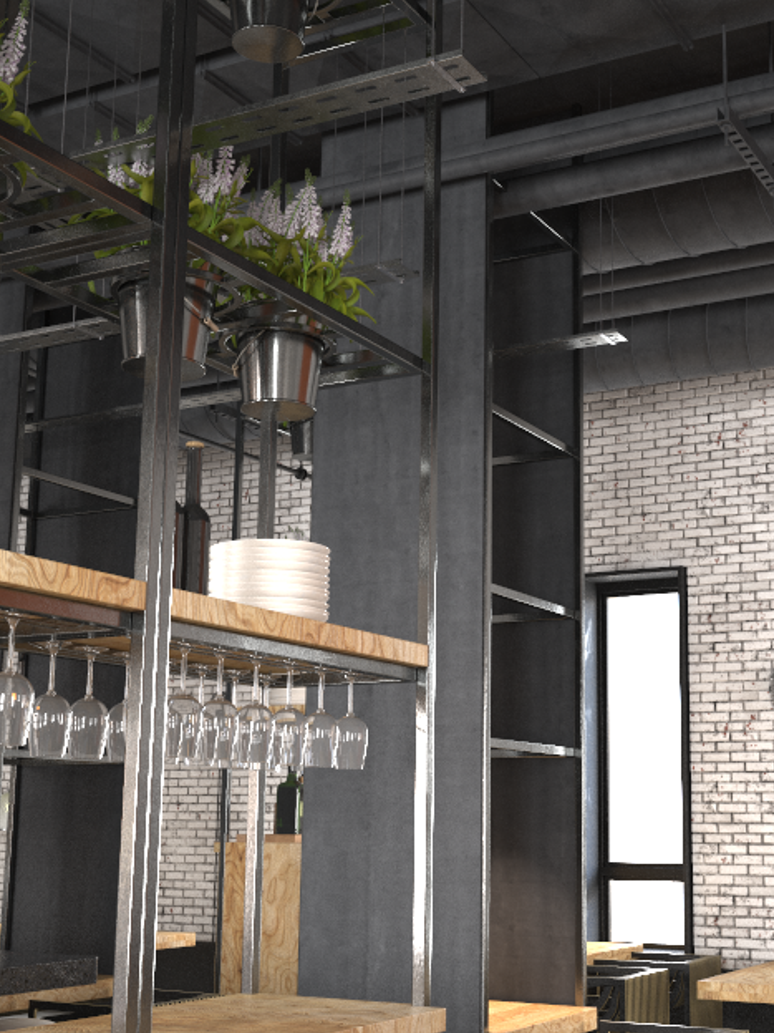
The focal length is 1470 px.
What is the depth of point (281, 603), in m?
4.05
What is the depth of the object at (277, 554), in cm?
409.1
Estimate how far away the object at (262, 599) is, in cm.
407.2
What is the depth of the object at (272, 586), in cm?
407.8
